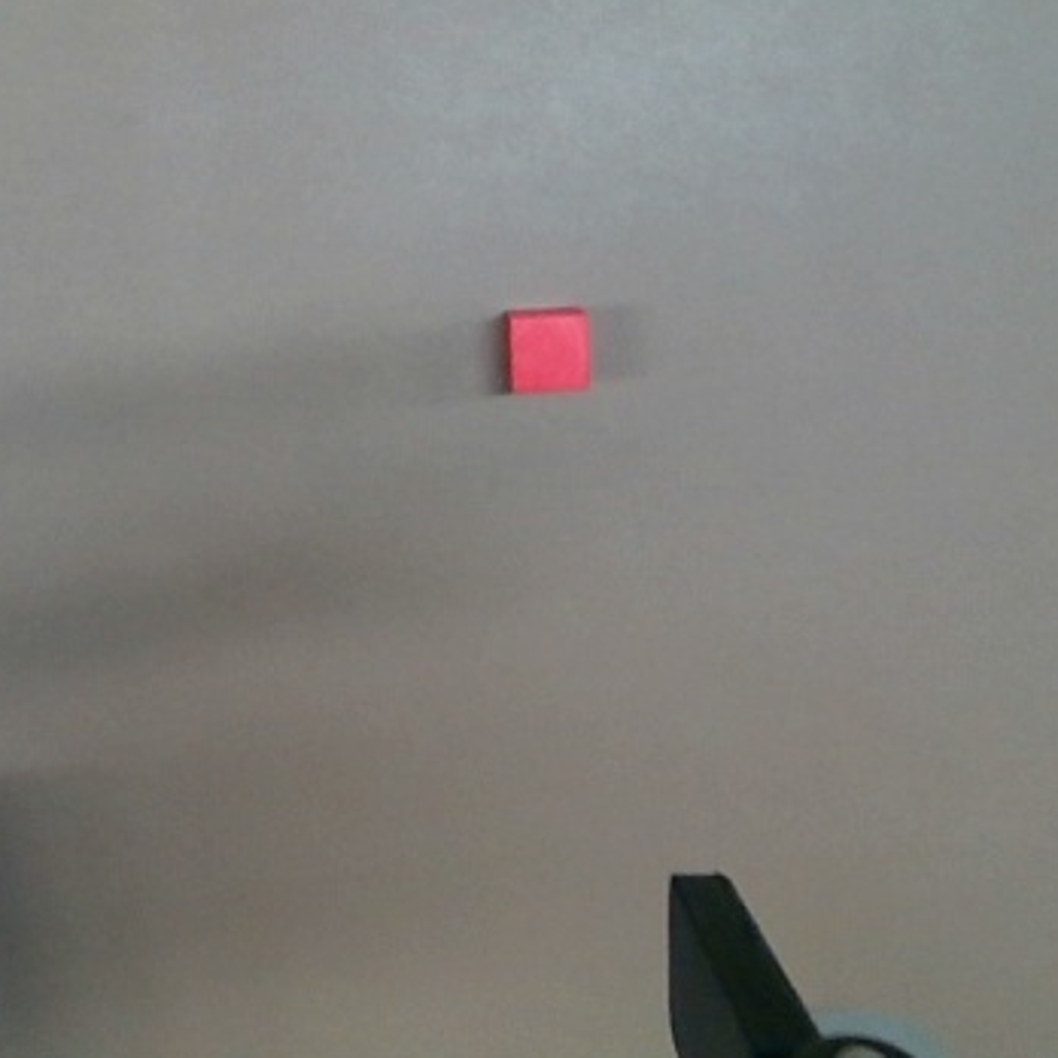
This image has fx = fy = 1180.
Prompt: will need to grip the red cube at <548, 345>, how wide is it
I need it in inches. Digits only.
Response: 1.5

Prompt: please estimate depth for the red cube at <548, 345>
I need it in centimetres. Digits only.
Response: 53.8

